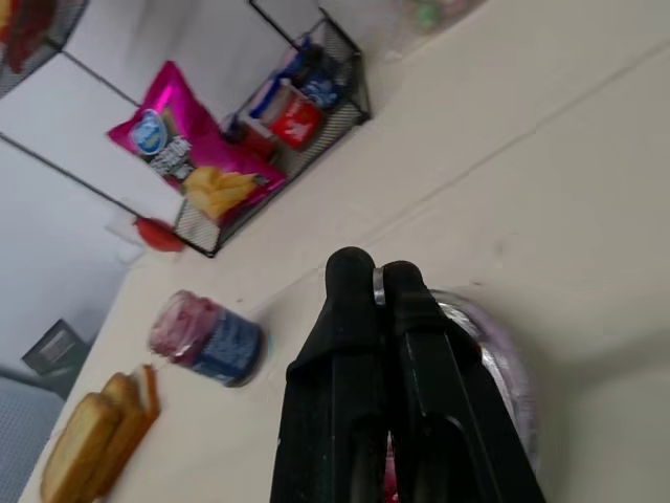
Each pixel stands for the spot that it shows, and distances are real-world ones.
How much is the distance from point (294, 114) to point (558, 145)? 32.9 cm
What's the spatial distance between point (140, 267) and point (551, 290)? 90.1 cm
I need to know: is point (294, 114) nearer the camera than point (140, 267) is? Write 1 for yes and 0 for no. 1
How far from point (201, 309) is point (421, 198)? 18.8 cm
